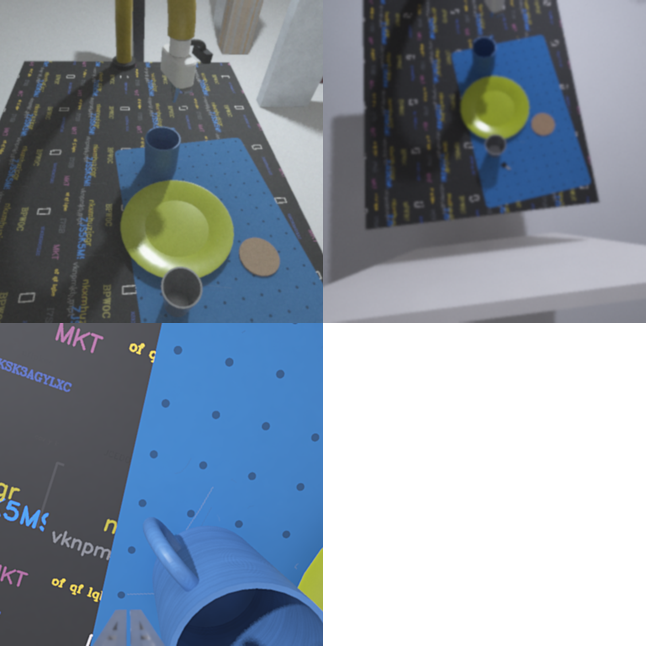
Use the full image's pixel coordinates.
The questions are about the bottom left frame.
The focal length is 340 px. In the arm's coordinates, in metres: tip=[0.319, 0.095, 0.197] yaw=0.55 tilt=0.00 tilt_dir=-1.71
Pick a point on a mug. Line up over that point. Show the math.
Mug: at (220, 576)
Spot straight below the gripper: (127, 511)
Offset right in the picture ≈ 0.049 m
Offset up in the picture ≈ -0.015 m
Picture right, in the arm's axes = (cos(yaw), sin(yaw)) = (cos(0.55), sin(0.55)) = (0.853, 0.523)
Picture up, in the arm's axes = (-sin(yaw), cos(yaw)) = (-0.523, 0.853)
Move = offset right × picture right + offset up × picture up = 0.049 × (0.853, 0.523) + (-0.015) × (-0.523, 0.853) = (0.050, 0.013) m
Target = tip + move = (0.319, 0.095) + (0.050, 0.013) = (0.369, 0.108) m
Length of the move = √(0.050² + 0.013²) = 0.052 m
Lined up before the move (within 0.02 m)? 0.052 ≥ 0.02, so no
